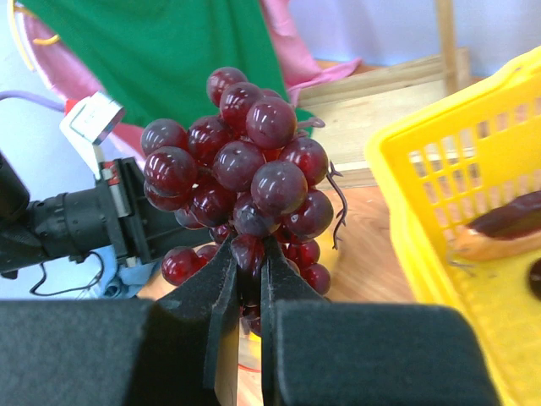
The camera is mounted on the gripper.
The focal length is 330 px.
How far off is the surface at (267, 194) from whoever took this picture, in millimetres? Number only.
111
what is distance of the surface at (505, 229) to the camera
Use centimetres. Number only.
35.8
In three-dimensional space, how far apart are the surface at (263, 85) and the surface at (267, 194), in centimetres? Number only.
54.6
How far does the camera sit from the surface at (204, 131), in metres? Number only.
0.129
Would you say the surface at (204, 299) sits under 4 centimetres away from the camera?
No
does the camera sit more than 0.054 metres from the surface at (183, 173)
Yes
